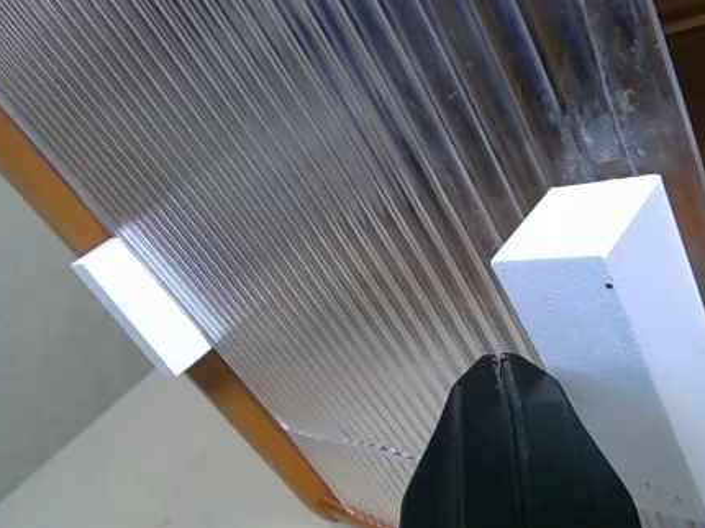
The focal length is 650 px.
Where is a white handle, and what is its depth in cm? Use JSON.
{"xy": [620, 340], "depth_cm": 8.4}
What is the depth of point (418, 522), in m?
0.074
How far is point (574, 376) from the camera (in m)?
0.094
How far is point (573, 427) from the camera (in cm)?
8.7
